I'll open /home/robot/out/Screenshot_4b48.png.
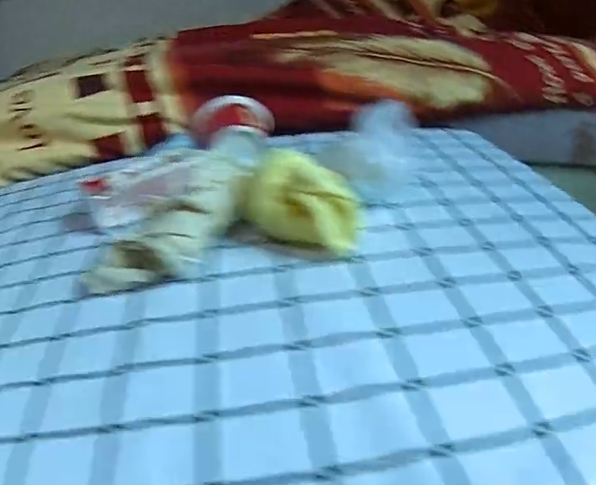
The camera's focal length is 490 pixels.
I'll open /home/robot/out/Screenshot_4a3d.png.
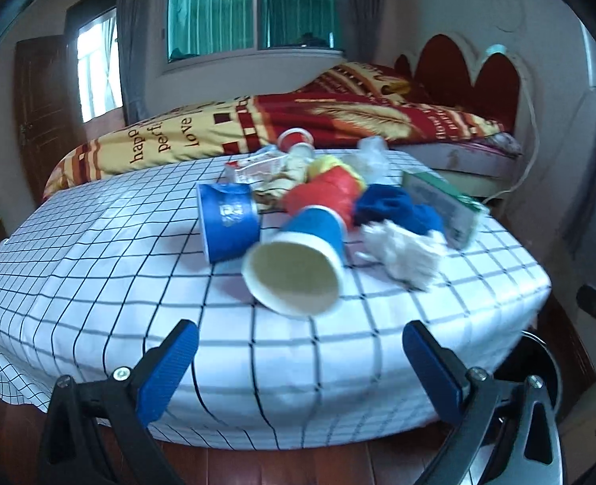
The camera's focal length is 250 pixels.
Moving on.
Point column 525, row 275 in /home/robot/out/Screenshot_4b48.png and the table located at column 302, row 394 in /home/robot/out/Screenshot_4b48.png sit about 6.5 in from each other.
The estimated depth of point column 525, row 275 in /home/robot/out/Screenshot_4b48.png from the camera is 11.0 in.
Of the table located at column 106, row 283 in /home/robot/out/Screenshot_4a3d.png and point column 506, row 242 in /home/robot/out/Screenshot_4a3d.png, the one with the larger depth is point column 506, row 242 in /home/robot/out/Screenshot_4a3d.png.
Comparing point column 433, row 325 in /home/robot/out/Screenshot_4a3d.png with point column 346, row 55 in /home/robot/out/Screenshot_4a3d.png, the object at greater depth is point column 346, row 55 in /home/robot/out/Screenshot_4a3d.png.
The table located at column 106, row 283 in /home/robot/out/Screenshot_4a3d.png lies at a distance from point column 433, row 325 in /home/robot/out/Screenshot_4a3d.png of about 13.0 in.
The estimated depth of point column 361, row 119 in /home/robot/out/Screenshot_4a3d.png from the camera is 23.8 in.
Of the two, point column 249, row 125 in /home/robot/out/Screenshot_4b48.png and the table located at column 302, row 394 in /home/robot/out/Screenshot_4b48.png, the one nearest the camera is the table located at column 302, row 394 in /home/robot/out/Screenshot_4b48.png.
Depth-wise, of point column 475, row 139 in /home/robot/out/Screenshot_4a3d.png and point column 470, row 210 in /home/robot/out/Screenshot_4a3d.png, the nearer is point column 470, row 210 in /home/robot/out/Screenshot_4a3d.png.
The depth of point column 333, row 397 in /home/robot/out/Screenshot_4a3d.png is 6.2 in.
